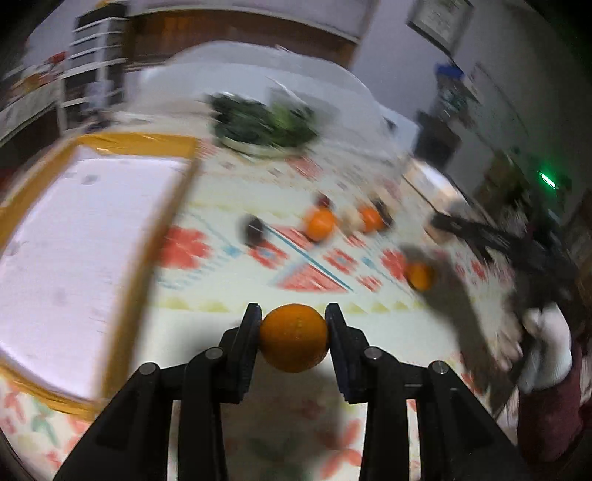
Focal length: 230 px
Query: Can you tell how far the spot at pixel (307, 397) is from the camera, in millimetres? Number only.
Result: 138
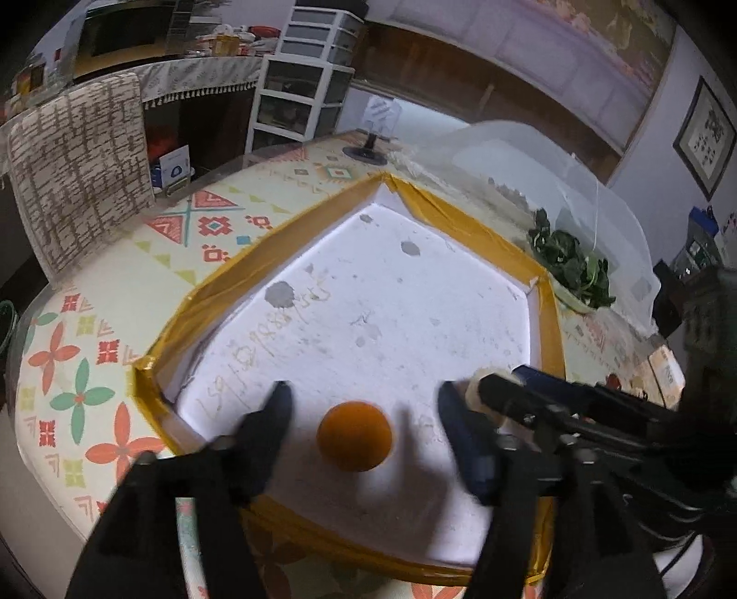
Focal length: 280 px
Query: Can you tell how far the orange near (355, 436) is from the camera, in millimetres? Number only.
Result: 113
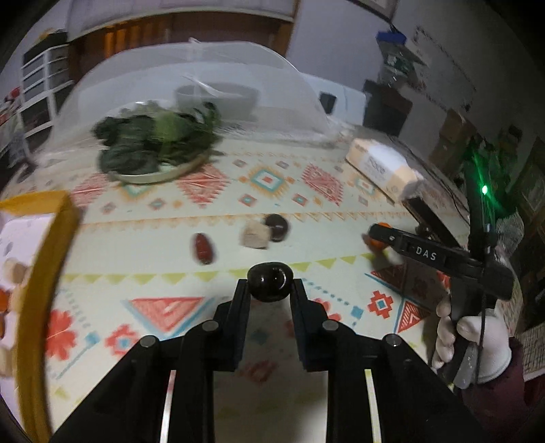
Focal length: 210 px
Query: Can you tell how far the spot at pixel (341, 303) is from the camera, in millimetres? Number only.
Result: 185
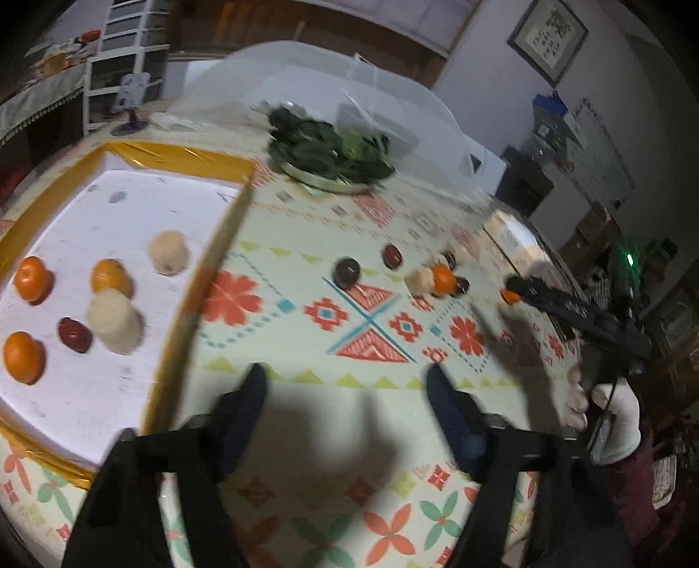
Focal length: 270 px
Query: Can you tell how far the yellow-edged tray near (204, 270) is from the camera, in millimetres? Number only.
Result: 165
